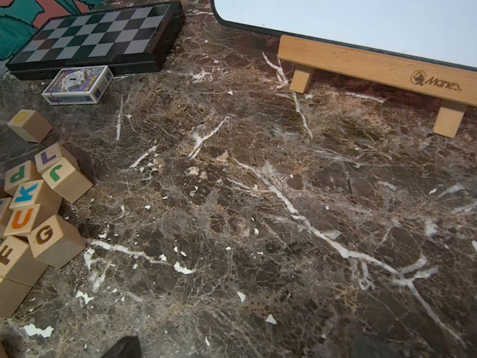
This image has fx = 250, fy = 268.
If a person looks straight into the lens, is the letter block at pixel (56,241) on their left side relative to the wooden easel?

no

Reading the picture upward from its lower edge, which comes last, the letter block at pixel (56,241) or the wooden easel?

the wooden easel

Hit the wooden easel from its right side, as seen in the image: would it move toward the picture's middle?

yes

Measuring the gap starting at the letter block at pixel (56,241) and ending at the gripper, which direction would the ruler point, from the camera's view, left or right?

right

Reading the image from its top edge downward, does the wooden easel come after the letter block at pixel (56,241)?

no

